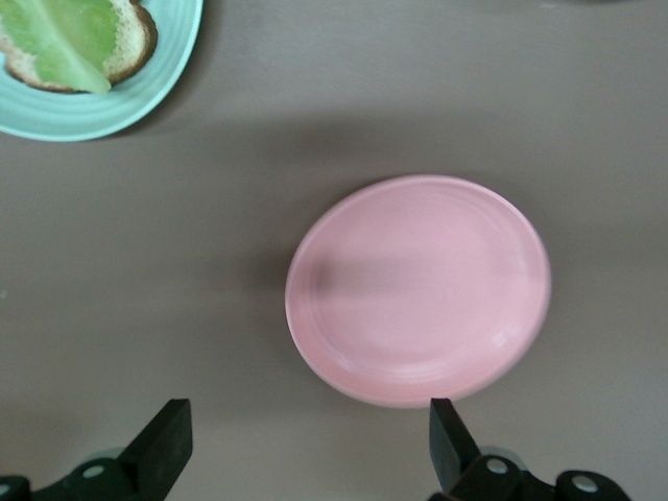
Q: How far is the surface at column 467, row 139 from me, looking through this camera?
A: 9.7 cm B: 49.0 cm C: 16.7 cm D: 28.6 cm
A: D
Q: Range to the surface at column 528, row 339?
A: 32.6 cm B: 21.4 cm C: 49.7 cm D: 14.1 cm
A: A
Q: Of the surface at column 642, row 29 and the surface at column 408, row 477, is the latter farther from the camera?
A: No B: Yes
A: B
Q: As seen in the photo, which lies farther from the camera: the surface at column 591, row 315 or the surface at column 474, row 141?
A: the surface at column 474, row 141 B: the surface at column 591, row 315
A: B
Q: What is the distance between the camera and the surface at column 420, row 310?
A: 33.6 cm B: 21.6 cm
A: A
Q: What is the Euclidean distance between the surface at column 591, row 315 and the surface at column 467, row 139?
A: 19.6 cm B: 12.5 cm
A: A
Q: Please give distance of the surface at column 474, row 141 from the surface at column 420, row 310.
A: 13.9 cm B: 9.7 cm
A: A
